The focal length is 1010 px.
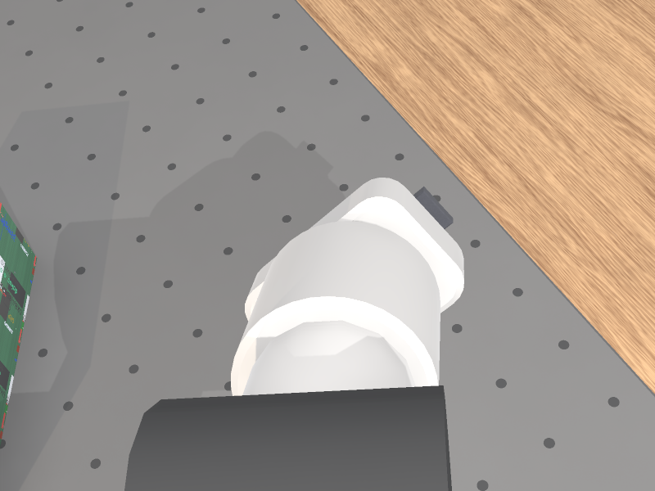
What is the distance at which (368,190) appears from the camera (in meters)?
0.404

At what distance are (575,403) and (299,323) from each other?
239 millimetres

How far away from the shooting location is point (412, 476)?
0.246m

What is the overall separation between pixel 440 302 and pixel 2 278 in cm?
28.4

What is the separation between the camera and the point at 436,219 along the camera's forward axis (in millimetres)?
421

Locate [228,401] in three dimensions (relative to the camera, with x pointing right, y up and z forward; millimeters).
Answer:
(-27, -43, 281)

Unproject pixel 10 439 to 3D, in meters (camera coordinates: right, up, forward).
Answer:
(-0.174, -0.106, 0.555)

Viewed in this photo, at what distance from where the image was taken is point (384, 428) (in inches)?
10.10

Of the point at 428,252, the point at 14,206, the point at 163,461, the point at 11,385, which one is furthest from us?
the point at 14,206

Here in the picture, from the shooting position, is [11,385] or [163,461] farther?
[11,385]

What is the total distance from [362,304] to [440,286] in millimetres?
79

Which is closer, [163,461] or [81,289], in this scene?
[163,461]

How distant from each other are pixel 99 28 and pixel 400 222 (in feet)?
1.399

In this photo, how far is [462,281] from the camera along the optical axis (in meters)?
0.403

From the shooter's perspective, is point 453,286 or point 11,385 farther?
point 11,385

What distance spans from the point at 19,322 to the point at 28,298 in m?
0.020

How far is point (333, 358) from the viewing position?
30.9 cm

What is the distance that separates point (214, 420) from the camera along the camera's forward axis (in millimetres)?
268

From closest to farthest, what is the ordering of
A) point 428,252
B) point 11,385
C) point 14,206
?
point 428,252, point 11,385, point 14,206

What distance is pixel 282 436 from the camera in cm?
25.9

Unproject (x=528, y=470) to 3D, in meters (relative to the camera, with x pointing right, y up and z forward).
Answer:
(0.100, -0.112, 0.505)

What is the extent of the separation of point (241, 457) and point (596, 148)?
4.069ft

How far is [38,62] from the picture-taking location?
2.392 feet
